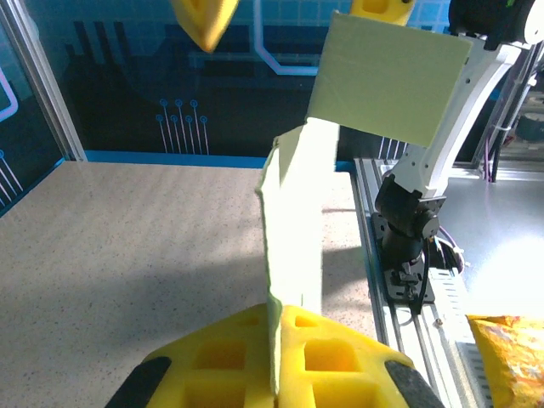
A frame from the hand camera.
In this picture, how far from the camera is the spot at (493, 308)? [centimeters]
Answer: 48.3 cm
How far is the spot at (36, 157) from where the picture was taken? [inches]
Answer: 30.3 in
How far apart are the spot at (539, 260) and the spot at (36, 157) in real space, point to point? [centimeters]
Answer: 104.8 cm
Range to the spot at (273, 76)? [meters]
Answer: 0.714 m
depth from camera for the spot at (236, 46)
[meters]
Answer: 0.686 m
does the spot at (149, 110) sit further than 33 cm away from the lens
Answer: Yes
